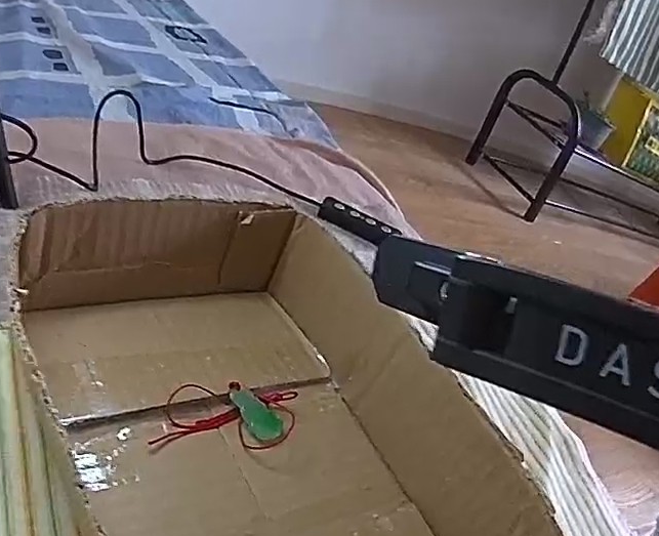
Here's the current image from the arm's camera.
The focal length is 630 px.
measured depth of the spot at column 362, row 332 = 32.9 centimetres
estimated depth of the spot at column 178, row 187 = 46.7 centimetres
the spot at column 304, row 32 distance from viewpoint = 176.6 centimetres
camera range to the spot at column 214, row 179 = 50.0 centimetres
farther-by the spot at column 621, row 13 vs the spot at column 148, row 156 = 114.8 centimetres
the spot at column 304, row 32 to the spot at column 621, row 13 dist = 95.9 centimetres
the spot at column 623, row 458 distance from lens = 105.7 centimetres
